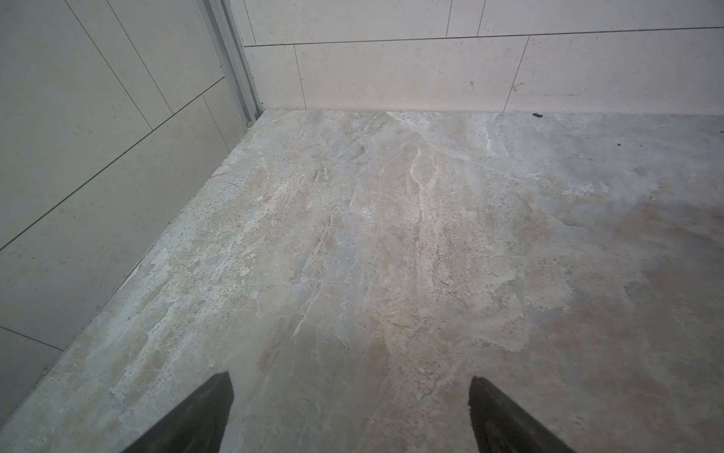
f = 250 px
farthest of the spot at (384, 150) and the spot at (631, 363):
the spot at (384, 150)
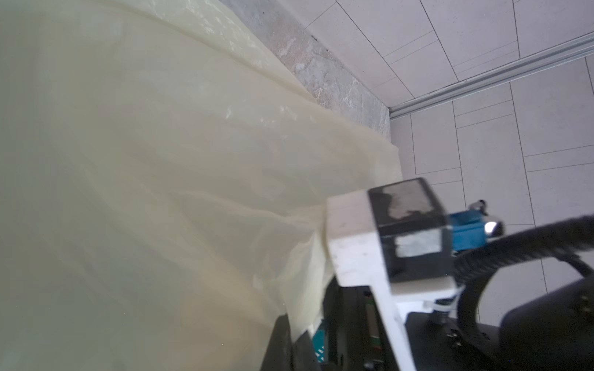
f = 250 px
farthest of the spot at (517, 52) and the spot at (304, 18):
the spot at (517, 52)
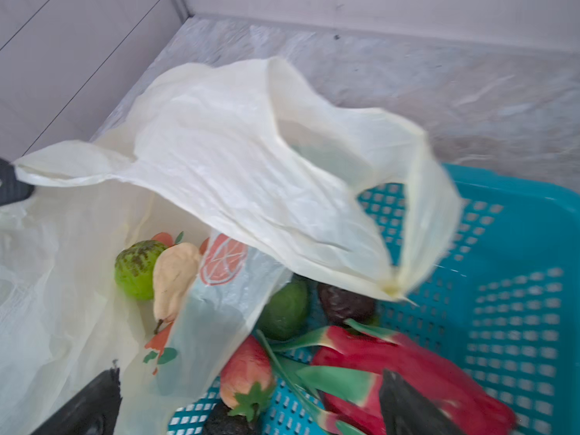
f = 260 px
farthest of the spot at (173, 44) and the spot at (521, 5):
the spot at (173, 44)
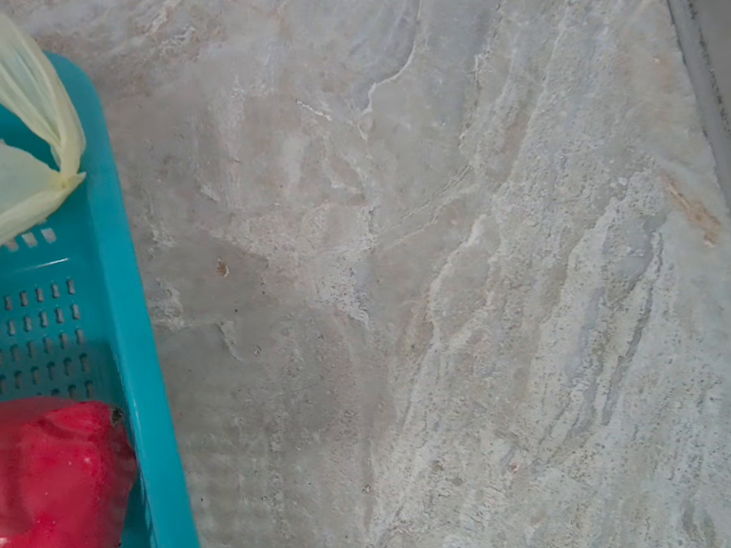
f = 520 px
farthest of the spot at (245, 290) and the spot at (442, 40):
the spot at (442, 40)
